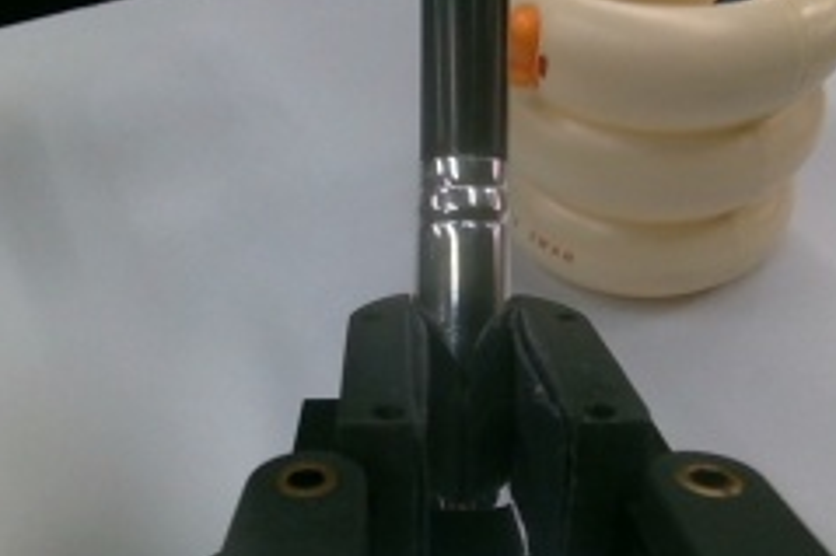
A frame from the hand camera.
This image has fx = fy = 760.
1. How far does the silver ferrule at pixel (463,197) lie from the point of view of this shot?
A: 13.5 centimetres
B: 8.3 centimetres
B
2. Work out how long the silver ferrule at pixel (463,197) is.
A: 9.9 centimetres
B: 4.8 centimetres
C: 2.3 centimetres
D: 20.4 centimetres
C
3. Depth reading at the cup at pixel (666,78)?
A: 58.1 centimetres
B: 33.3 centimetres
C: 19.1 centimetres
C
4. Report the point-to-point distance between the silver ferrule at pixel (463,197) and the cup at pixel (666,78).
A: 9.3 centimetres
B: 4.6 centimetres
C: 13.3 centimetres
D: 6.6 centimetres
C
